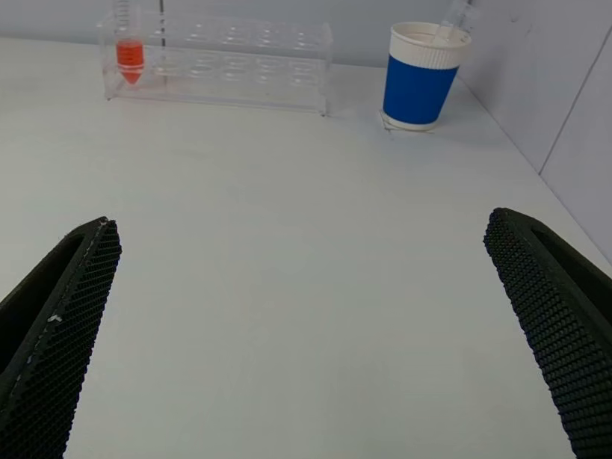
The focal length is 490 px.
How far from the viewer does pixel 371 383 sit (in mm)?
259

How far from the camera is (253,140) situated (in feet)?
1.530

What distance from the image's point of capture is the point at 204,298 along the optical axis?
0.293 metres

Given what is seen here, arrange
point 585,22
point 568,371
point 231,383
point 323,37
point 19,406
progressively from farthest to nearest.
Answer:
point 323,37, point 585,22, point 231,383, point 568,371, point 19,406

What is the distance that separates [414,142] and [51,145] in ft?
1.129

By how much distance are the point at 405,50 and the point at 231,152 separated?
19.2cm

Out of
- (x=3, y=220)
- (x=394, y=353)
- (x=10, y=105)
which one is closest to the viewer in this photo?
(x=394, y=353)

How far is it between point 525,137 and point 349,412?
14.82 inches

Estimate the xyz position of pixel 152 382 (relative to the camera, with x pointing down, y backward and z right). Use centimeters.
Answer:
(7.8, -24.0, -7.8)

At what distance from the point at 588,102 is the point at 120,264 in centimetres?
38.7

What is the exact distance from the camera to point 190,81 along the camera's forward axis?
1.803 ft

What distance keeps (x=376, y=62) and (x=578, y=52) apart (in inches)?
11.87

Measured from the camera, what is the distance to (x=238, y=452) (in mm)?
217

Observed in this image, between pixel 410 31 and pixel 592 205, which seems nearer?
pixel 592 205

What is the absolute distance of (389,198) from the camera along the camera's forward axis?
0.412m

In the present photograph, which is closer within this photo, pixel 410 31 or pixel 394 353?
pixel 394 353

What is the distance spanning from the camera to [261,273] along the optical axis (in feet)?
1.040

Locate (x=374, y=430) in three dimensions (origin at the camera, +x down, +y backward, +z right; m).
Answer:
(0.098, -0.236, 0.033)

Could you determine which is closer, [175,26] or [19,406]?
[19,406]

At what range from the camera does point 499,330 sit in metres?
0.303

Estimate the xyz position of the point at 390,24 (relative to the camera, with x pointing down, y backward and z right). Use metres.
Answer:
(-0.271, -0.665, 0.110)

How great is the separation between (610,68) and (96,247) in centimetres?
42.2

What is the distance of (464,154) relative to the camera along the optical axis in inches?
19.43
